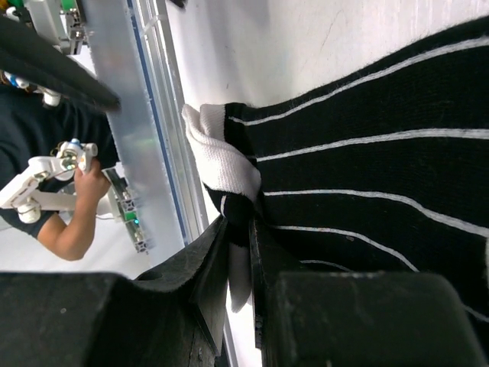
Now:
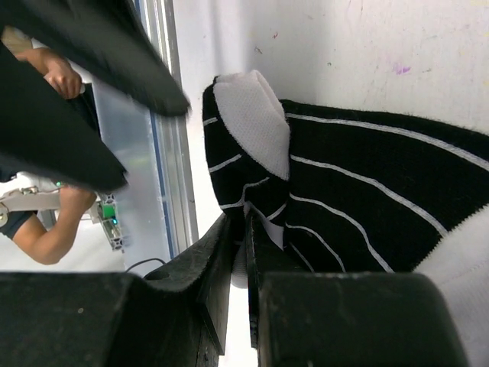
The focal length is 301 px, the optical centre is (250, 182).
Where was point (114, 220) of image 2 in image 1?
[136, 221]
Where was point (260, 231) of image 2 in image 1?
on the gripper
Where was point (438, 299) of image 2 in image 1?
on the gripper
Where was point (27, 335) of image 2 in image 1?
on the gripper
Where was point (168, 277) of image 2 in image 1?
on the gripper
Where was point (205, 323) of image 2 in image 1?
on the gripper
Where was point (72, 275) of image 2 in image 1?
on the gripper
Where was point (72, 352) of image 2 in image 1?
on the gripper
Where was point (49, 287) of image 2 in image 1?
on the gripper
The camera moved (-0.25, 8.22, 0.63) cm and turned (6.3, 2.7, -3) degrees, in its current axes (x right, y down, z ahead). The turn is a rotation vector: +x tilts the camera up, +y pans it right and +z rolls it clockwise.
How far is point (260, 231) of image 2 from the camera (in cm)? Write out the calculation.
In image 1: it moves with the camera, so can't triangulate
Depth ≈ 11.7 cm
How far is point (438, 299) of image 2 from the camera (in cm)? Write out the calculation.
In image 1: it moves with the camera, so can't triangulate
Depth ≈ 3.2 cm
